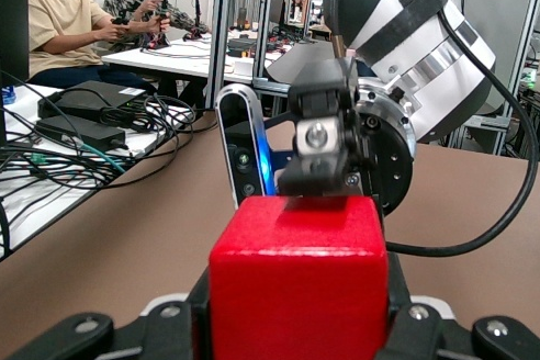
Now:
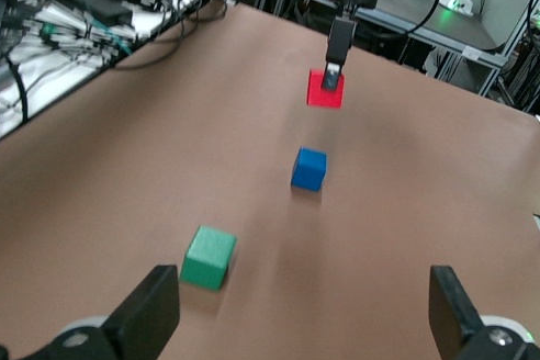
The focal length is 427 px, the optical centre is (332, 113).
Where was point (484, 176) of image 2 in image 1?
[524, 230]
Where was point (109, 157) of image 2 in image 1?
[102, 276]
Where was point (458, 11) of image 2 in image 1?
hidden
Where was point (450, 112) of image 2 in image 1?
[468, 174]
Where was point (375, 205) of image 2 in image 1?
[413, 280]
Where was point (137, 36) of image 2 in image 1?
[131, 155]
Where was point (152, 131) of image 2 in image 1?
[150, 241]
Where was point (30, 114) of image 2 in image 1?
[12, 246]
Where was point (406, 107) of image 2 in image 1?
[421, 176]
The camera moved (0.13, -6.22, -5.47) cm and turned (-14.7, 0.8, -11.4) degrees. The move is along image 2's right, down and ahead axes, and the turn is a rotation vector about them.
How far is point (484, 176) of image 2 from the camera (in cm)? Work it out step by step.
Match in image 1: (524, 230)
Lens distortion: small
Corrected for the turn = (524, 230) rotated by (14.7, -0.8, 11.4) degrees = (493, 151)
Shift in y = 151 − 176 = -25 px
Pixels from centre = 151 − 113 = 38 px
Depth = (focal length × move down − pixels from centre × move ahead) / shift = (427 × (-6.22) − 38 × (-5.47)) / (-25) = (-2655.94 − (-207.86)) / (-25) = -2448.08 / (-25) = 97.9 cm
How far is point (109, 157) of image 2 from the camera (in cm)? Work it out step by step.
Match in image 1: (102, 276)
Lens distortion: small
Corrected for the turn = (102, 276) rotated by (14.7, -0.8, 11.4) degrees = (90, 115)
Shift in y = 115 − 157 = -42 px
Pixels from centre = 115 − 113 = 2 px
Depth = (focal length × move down − pixels from centre × move ahead) / shift = (427 × (-6.22) − 2 × (-5.47)) / (-42) = (-2655.94 − (-10.94)) / (-42) = -2645 / (-42) = 63.0 cm
